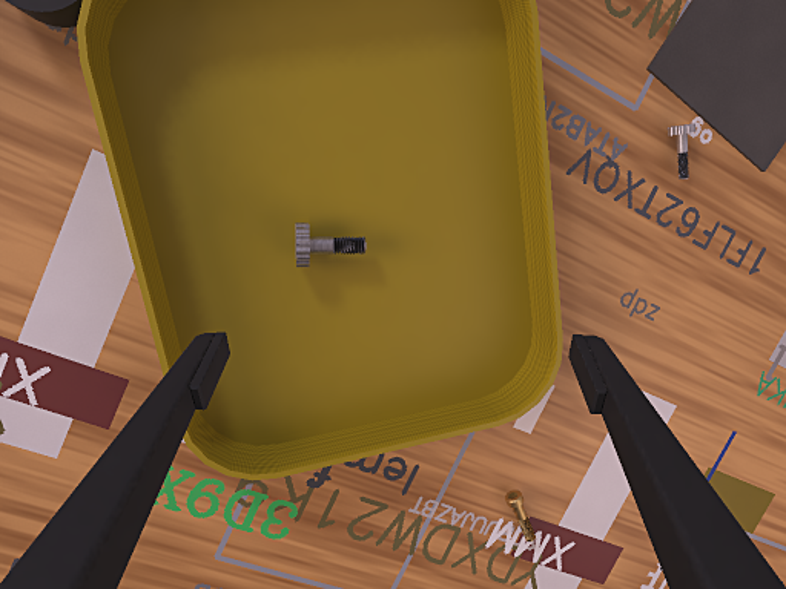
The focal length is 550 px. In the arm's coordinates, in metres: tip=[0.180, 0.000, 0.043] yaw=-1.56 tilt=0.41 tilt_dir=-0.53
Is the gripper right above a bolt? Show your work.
Bolt: pixel (324, 246)
Going straight down, the gripper lands at: (338, 255)
Offset right in the image: about -0.007 m
Offset up in the image: about 0.006 m
Image right, in the arm's axes = (cos(yaw), sin(yaw)) = (cos(-1.56), sin(-1.56)) = (0.011, -1.000)
Image up, in the arm's axes = (-sin(yaw), cos(yaw)) = (1.000, 0.011)
Move = offset right * image right + offset up * image up = -0.007 * (0.011, -1.000) + 0.006 * (1.000, 0.011) = (0.006, 0.007) m
Goal = tip + move = (0.180, 0.000) + (0.006, 0.007) = (0.186, 0.007) m
Length of the move = sqrt(0.006^2 + 0.007^2) = 0.009 m
Lined up (within 0.02 m)? 0.009 < 0.02, so yes
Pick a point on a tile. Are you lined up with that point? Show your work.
Tile: pixel (731, 71)
Going straight down, the gripper lands at: (338, 255)
Offset right in the image: about 0.192 m
Offset up in the image: about 0.085 m
Image right, in the arm's axes = (cos(yaw), sin(yaw)) = (cos(-1.56), sin(-1.56)) = (0.011, -1.000)
Image up, in the arm's axes = (-sin(yaw), cos(yaw)) = (1.000, 0.011)
Move = offset right * image right + offset up * image up = 0.192 * (0.011, -1.000) + 0.085 * (1.000, 0.011) = (0.087, -0.191) m
Goal = tip + move = (0.180, 0.000) + (0.087, -0.191) = (0.267, -0.191) m
Length of the move = sqrt(0.087^2 + (-0.191)^2) = 0.210 m
Lined up (within 0.02 m)? 0.210 >= 0.02, so no
